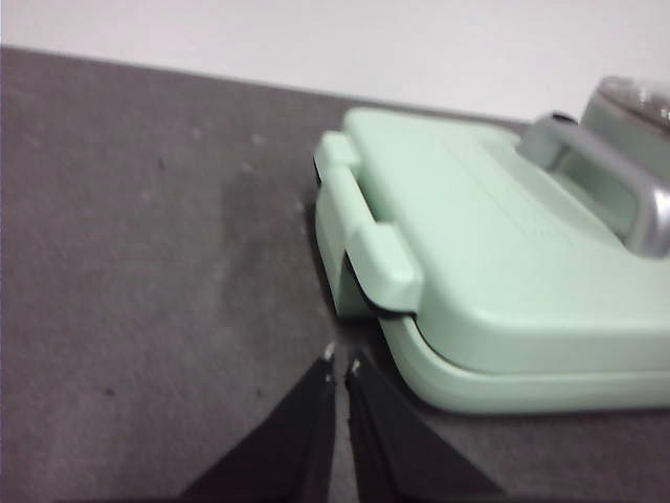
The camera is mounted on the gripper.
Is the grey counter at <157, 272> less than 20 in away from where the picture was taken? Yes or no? Yes
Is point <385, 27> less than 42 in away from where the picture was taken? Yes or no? Yes
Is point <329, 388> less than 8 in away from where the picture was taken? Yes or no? Yes
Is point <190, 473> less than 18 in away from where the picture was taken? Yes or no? Yes
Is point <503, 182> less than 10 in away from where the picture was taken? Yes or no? No
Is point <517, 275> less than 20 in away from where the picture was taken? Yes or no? Yes
